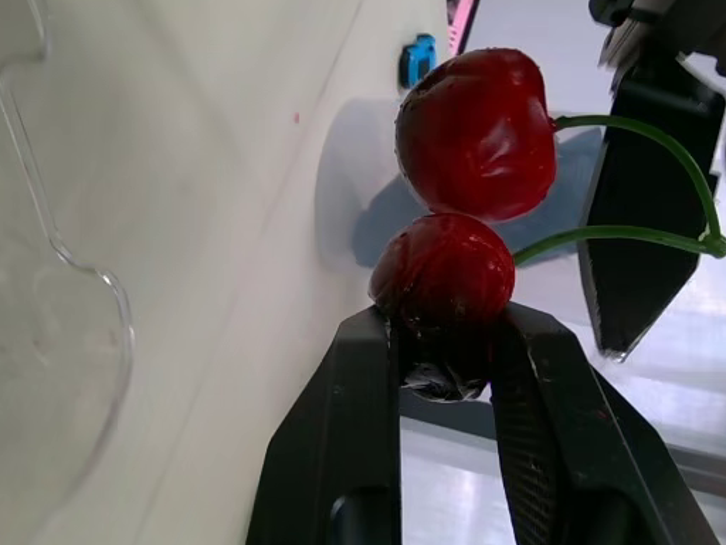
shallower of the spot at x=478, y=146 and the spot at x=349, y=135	the spot at x=478, y=146
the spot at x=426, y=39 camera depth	63.2 cm
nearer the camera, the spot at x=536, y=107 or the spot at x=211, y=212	the spot at x=536, y=107
